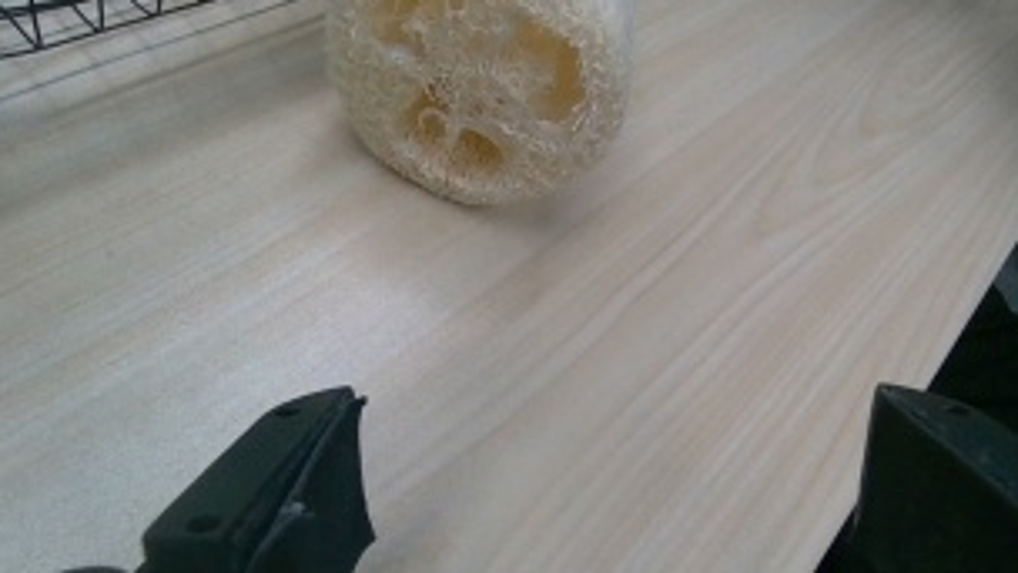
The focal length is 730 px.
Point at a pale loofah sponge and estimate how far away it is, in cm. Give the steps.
Pixel: (480, 68)
Opposite edges: (343, 93), (624, 93)
Apparent size = 624 − 343 = 281 px
True size ≈ 6.4 cm
Depth = focal length × true size / apparent size = 730 × 6.4 / 281 = 16.6 cm
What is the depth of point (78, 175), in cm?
15.4
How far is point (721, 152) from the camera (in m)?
0.236
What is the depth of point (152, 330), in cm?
14.7
